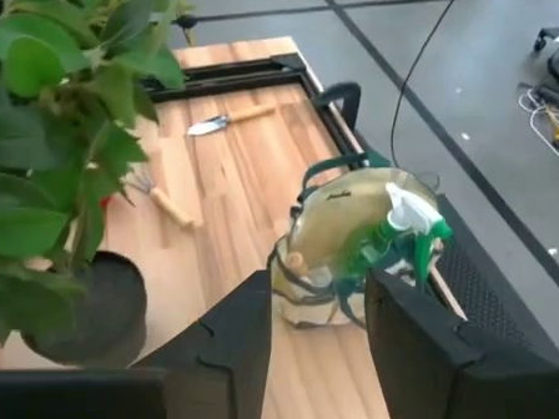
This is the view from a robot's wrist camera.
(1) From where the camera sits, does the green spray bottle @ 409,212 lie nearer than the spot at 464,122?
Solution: yes
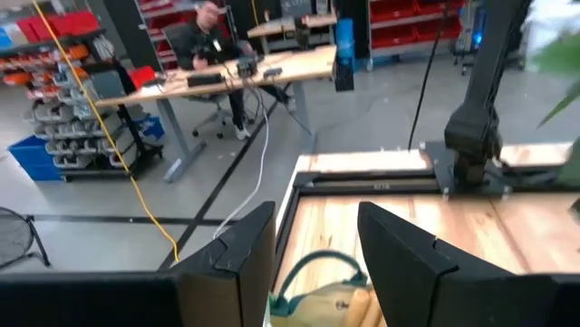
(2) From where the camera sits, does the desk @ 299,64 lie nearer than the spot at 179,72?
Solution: yes
